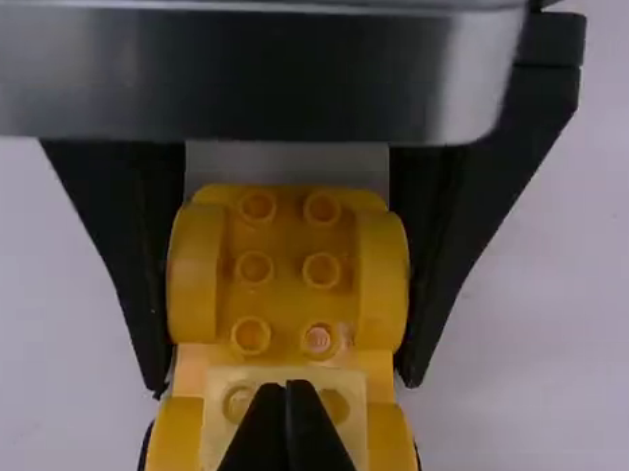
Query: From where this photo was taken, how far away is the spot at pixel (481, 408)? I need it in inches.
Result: The camera is 5.4 in from the spot at pixel (481, 408).
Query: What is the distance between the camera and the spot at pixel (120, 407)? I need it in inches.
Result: It's 5.2 in away.
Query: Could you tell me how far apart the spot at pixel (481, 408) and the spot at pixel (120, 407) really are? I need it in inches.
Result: They're about 3.6 in apart.
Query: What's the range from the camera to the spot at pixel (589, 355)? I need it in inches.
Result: Roughly 5.7 in.
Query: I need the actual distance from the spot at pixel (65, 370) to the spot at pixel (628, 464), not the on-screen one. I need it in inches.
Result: Close to 5.7 in.
